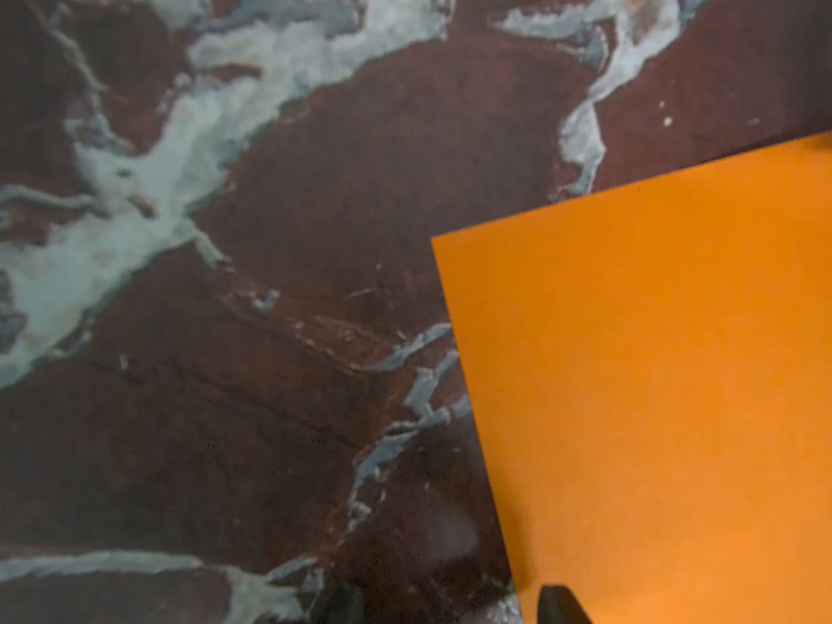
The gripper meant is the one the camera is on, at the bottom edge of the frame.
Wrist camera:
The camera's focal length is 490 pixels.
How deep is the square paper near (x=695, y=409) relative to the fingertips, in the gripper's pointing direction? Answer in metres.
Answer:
0.028
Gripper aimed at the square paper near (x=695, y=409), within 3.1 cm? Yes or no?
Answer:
No.
